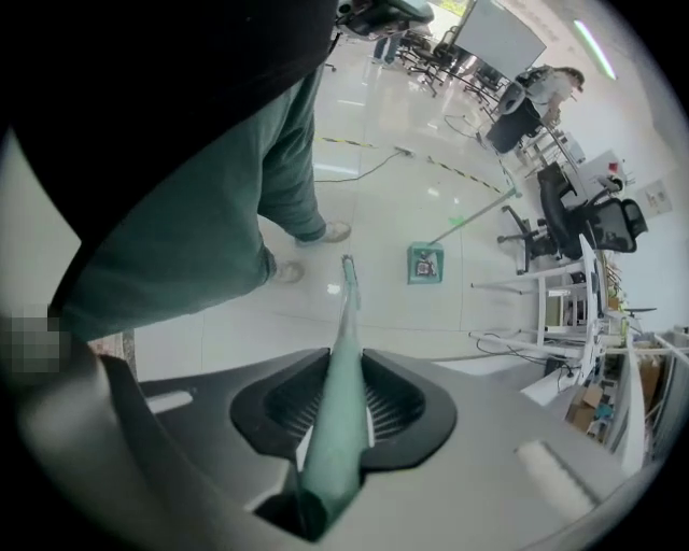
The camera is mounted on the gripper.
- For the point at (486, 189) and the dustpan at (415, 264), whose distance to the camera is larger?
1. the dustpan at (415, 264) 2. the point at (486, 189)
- 2
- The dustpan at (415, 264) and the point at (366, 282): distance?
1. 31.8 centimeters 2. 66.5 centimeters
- 1
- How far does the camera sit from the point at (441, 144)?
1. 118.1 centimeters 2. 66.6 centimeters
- 1
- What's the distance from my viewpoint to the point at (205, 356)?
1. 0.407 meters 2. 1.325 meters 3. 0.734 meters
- 3
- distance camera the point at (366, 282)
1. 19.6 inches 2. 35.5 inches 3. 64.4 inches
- 2
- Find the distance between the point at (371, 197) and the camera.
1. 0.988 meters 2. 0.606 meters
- 1
